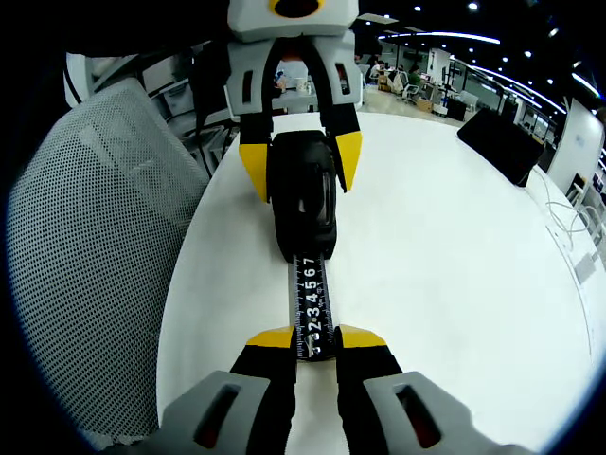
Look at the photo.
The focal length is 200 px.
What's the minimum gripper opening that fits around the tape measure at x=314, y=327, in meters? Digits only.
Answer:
0.023
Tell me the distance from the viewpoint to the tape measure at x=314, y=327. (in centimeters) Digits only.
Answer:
11.5
